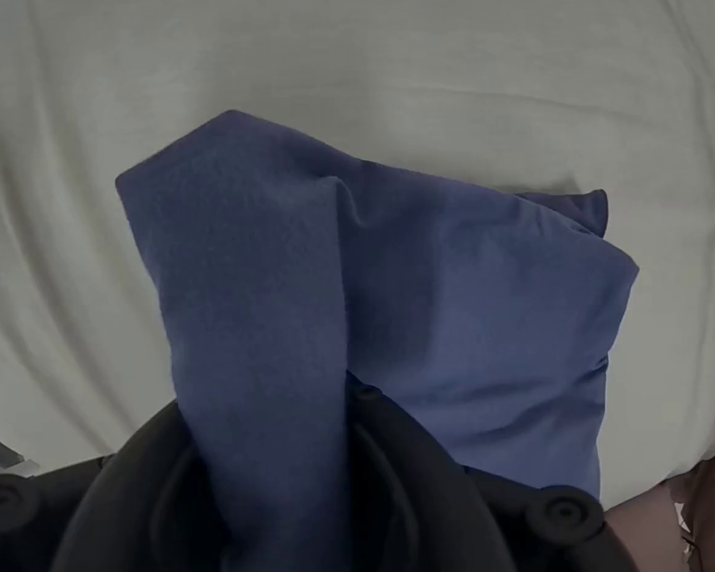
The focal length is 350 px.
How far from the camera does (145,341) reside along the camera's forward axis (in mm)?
172

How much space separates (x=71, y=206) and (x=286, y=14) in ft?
0.63

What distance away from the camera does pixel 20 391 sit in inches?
6.69

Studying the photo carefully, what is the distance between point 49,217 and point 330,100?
201 millimetres

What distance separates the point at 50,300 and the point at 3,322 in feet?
0.20

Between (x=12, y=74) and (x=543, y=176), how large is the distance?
0.43 m

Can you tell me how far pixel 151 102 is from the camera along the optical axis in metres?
0.17

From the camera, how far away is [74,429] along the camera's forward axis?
0.575 ft

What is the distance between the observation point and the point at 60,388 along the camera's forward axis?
0.563 ft

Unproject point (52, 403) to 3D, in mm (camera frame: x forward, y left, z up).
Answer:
(172, 206, -96)

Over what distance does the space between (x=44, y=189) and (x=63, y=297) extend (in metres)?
0.08

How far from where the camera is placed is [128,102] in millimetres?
168

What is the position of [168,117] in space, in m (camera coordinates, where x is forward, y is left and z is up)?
(0.170, 0.113, 0.101)

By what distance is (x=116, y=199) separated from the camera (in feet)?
0.55

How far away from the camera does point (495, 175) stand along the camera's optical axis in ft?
0.60

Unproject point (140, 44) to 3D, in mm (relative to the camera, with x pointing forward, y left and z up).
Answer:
(166, 148, 167)

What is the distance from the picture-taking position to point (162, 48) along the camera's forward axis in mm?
168

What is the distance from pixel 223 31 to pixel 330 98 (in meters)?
0.09
